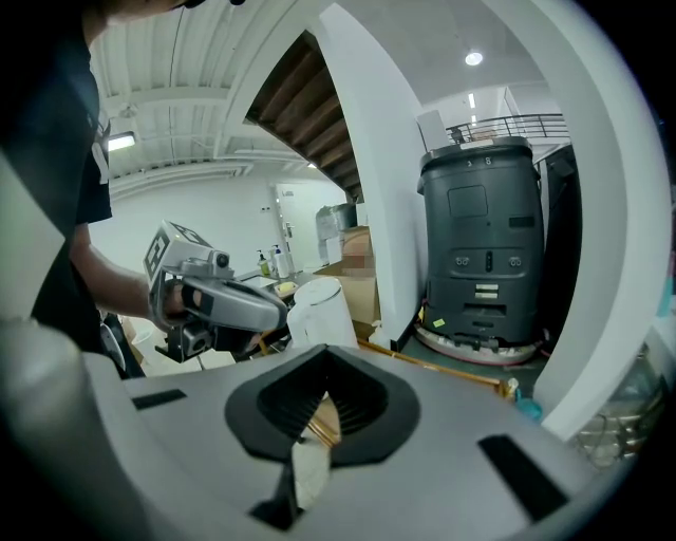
the point at x=277, y=153 z-depth (metres) = 2.39
camera depth of the point at x=323, y=182 (metres) = 3.85
the point at x=231, y=200 distance to camera (metres) = 2.56
